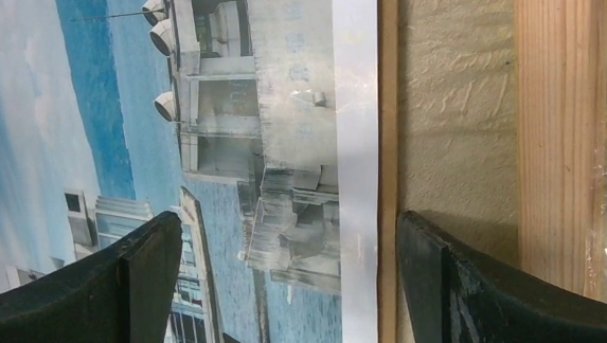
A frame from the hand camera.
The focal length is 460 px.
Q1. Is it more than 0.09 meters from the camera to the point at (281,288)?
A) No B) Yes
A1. B

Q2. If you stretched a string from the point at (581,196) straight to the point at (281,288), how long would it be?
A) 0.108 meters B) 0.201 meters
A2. A

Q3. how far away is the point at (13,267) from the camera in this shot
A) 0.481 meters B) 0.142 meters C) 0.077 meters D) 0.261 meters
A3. D

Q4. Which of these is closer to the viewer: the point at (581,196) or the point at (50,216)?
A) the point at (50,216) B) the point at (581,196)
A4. B

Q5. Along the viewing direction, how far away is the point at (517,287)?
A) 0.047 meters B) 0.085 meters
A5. B

